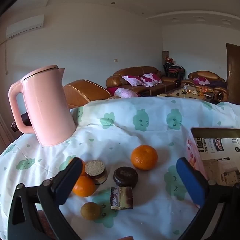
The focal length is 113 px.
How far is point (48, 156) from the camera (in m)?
0.23
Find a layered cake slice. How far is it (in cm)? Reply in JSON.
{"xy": [121, 198], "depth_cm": 11.9}
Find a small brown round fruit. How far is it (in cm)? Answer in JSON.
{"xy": [90, 210], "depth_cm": 11.0}
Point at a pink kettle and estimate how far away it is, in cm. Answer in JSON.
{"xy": [43, 105], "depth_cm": 22.3}
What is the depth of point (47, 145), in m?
0.27
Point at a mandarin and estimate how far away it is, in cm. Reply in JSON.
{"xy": [144, 157], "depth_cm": 17.7}
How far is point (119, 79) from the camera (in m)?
2.36
